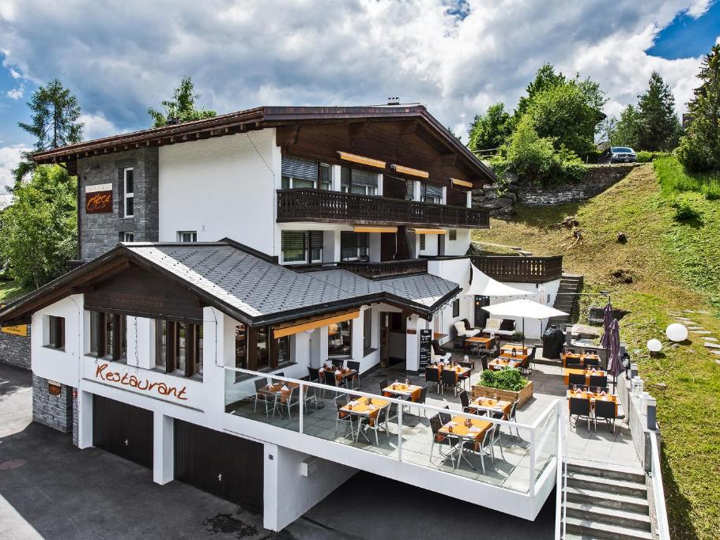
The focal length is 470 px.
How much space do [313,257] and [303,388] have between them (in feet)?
28.2

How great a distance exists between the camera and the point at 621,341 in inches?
751

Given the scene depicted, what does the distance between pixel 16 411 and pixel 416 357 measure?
55.6 feet

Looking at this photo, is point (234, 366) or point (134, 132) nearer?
point (234, 366)

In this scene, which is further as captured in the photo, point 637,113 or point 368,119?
point 637,113

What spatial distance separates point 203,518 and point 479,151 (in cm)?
5124

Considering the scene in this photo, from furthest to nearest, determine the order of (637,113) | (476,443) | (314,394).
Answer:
1. (637,113)
2. (314,394)
3. (476,443)

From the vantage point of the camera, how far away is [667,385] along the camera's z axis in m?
15.0

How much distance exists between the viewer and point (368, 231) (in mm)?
20601

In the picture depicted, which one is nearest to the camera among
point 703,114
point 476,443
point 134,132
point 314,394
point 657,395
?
point 476,443

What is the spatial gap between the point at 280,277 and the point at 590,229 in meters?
27.6

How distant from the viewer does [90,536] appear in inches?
439

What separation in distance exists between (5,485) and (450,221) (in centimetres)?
2128

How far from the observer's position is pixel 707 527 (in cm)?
1029

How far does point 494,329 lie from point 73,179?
36036mm

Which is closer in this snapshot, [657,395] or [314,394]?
[314,394]

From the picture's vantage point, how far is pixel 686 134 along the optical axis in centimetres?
3632

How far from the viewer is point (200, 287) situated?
1111 centimetres

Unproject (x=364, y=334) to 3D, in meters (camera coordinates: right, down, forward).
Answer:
(0.18, 2.42, 17.74)

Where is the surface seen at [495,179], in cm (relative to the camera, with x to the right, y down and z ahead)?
(902, -607, 3185)

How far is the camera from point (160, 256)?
12.6 meters

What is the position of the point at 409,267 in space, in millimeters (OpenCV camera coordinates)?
(2199, -103, 21018)

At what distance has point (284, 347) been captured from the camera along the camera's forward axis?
582 inches
